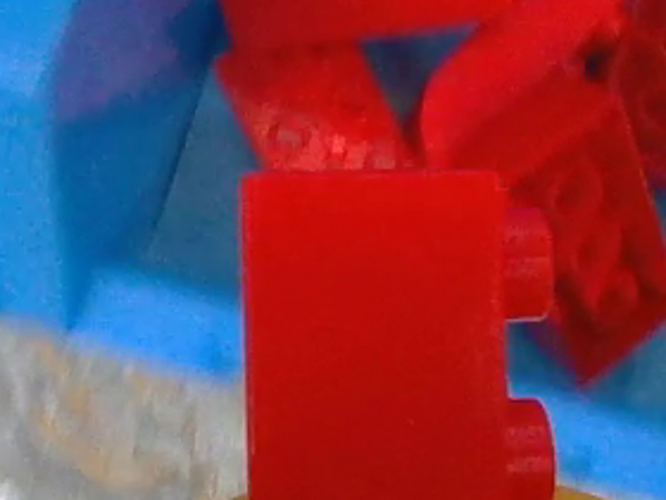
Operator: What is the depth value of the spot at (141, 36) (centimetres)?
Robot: 16.0 centimetres
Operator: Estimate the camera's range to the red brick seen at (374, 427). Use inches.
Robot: 2.7 inches
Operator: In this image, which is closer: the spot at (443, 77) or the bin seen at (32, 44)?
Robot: The bin seen at (32, 44)
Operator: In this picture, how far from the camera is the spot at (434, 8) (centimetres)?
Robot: 19.5 centimetres
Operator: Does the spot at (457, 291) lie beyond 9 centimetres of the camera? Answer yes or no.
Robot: No
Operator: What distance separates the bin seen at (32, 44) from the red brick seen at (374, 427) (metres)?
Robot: 0.078 metres
